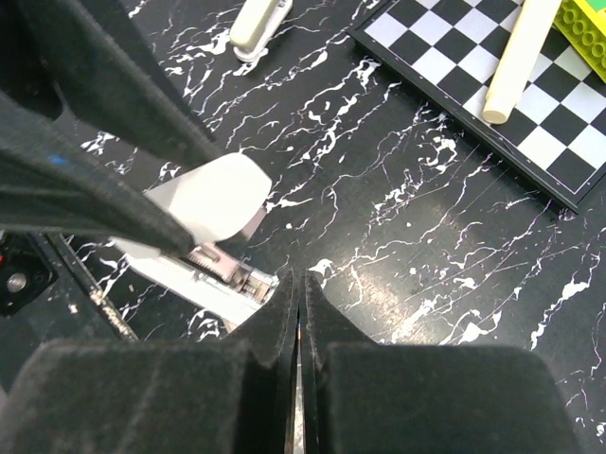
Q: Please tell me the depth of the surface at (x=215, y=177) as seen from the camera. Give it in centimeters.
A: ~12.3 cm
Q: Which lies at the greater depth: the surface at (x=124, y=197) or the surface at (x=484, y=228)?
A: the surface at (x=484, y=228)
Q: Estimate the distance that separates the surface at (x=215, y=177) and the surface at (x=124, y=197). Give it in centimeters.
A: ~2.8 cm
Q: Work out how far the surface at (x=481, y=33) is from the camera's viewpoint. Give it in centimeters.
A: ~41.4 cm
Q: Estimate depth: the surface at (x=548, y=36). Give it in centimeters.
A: ~40.6 cm
